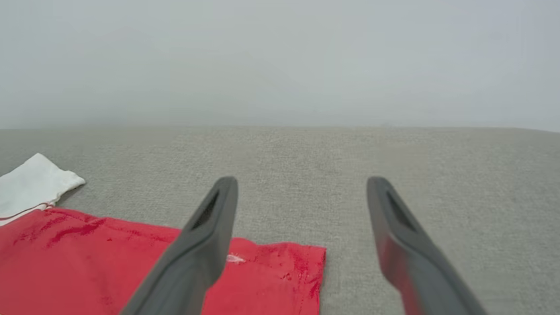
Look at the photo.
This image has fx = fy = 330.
**Question:** Work out how far the surface at (28, 211) is from the camera's viewpoint.
(a) 33 centimeters
(b) 4 centimeters
(c) 8 centimeters
(d) 16 centimeters
**Answer:** a

**Question:** Estimate depth: the surface at (449, 177).
(a) 14 centimeters
(b) 21 centimeters
(c) 33 centimeters
(d) 51 centimeters
**Answer:** c

**Question:** Estimate the camera's range to the surface at (53, 88).
(a) 68 centimeters
(b) 34 centimeters
**Answer:** a

**Question:** How much more distant than the surface at (294, 307) is the surface at (498, 36)?
(a) 25 centimeters
(b) 77 centimeters
(c) 44 centimeters
**Answer:** a

**Question:** What's the 3D distance the surface at (449, 177) to the surface at (432, 269)?
(a) 56 centimeters
(b) 29 centimeters
**Answer:** b

**Question:** Identify whichever of the surface at (432, 269) and the surface at (172, 200) lies farther from the camera.
(a) the surface at (432, 269)
(b) the surface at (172, 200)
**Answer:** b

**Question:** In the actual world, the surface at (294, 307) is how far from the surface at (28, 211)?
(a) 15 centimeters
(b) 29 centimeters
(c) 8 centimeters
**Answer:** b

**Question:** Straight-line distance, the surface at (498, 36) to the surface at (172, 200)?
(a) 91 centimeters
(b) 164 centimeters
(c) 28 centimeters
(d) 50 centimeters
**Answer:** d

